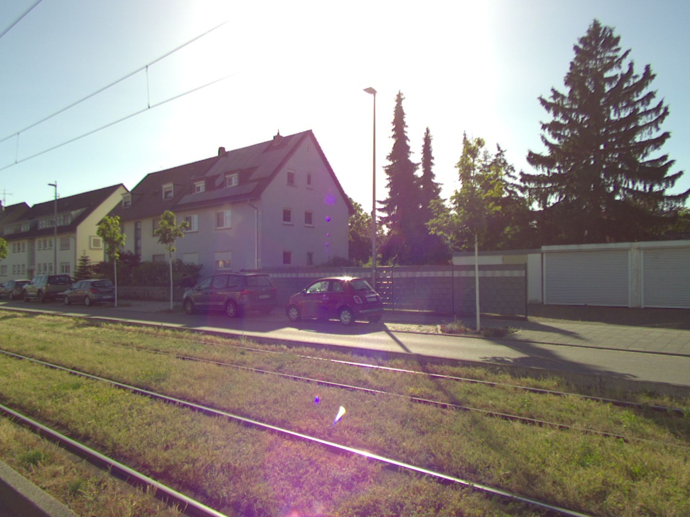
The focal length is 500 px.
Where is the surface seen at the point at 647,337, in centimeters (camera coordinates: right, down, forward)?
(739, 188, 1268)

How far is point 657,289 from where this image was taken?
1779 centimetres

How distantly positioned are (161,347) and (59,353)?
2.02 meters

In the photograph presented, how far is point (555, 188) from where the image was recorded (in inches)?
1466

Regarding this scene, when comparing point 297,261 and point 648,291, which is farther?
point 297,261

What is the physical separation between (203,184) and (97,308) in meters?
13.1

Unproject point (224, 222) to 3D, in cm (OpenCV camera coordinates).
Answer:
(-860, -250, 3536)

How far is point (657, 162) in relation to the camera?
35.3 m

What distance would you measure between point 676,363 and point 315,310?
32.2 feet

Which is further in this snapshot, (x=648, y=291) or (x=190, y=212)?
(x=190, y=212)

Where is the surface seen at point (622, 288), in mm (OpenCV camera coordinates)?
(9909, 1067, 18452)

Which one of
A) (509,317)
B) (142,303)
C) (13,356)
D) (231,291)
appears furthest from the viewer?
(142,303)

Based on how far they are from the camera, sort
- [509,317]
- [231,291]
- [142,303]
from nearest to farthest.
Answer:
[509,317] < [231,291] < [142,303]

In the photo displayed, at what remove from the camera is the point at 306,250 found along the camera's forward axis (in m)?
36.2

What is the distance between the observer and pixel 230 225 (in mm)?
34636

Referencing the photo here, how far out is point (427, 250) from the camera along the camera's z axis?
32.2m

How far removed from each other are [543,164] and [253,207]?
20.7 metres

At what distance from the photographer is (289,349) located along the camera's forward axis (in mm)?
10621

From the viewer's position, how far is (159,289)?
2991 cm

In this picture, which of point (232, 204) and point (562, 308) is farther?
point (232, 204)

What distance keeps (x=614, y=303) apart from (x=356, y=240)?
97.0ft

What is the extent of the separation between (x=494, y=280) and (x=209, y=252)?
24.3m

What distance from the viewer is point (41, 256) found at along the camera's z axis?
5564 cm
